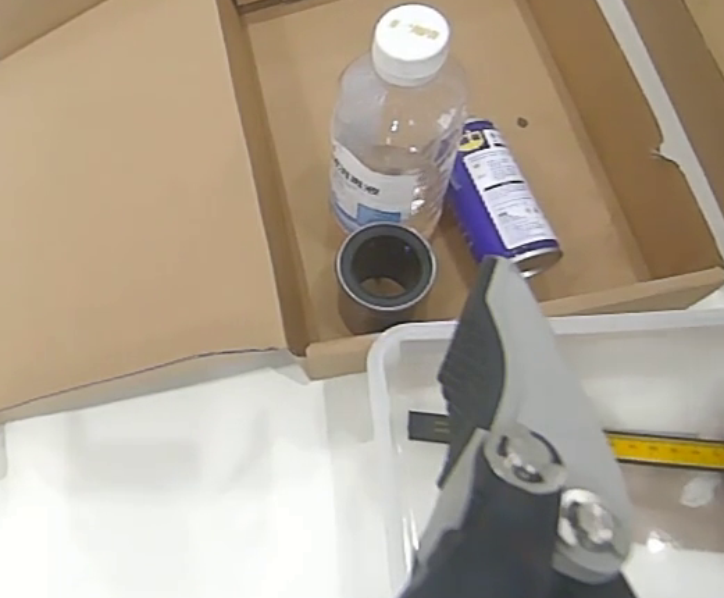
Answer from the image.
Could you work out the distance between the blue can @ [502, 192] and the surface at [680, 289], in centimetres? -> About 9.8 centimeters.
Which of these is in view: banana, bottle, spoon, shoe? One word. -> Bottle
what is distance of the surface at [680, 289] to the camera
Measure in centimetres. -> About 37.7 centimeters.
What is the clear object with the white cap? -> A plastic bottle
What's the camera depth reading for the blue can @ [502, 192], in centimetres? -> About 41.5 centimeters.
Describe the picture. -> A gripper reaches over a clear plastic bin holding a yellow and black strip, next to an open cardboard box with a capped bottle, a purple-blue can and a dark hollow cylinder.
